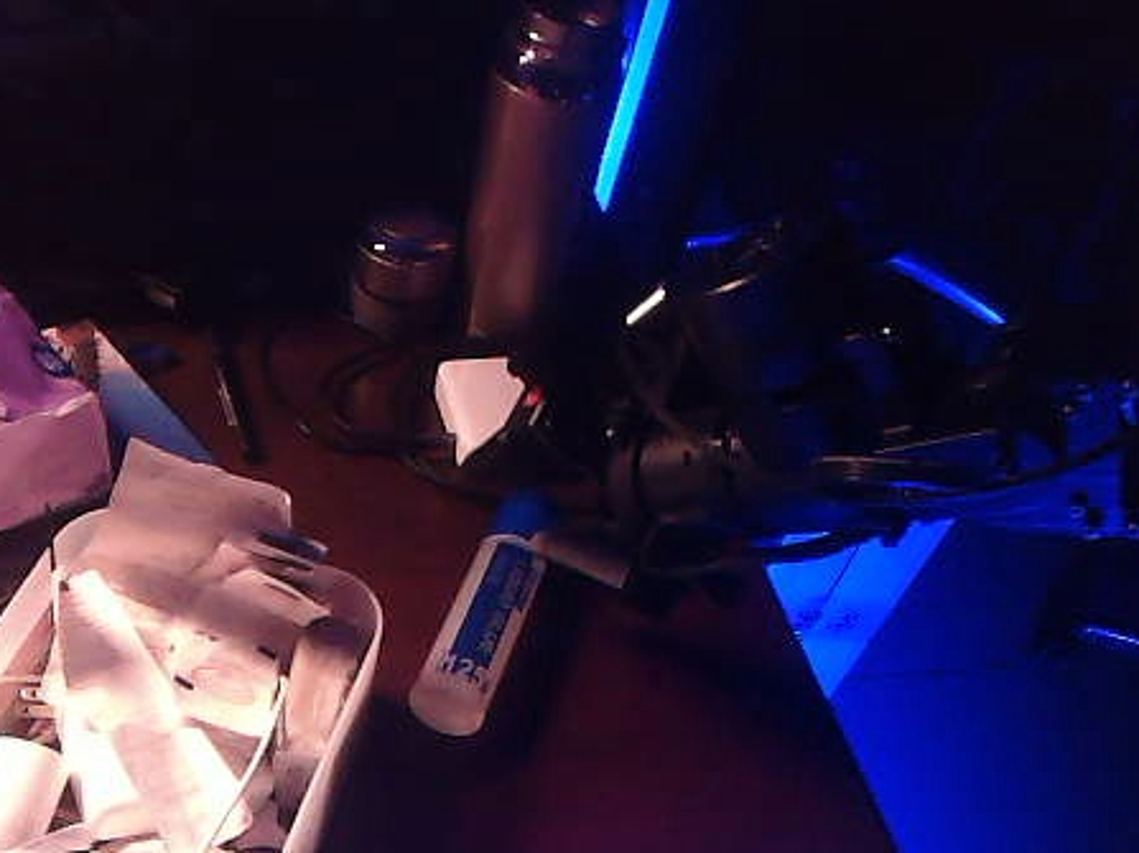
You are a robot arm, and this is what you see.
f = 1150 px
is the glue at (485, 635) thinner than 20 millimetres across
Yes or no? no
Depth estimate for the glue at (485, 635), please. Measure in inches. 23.6 inches
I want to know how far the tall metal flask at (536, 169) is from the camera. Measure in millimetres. 666 millimetres
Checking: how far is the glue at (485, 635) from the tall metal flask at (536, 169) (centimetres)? 27.6 centimetres
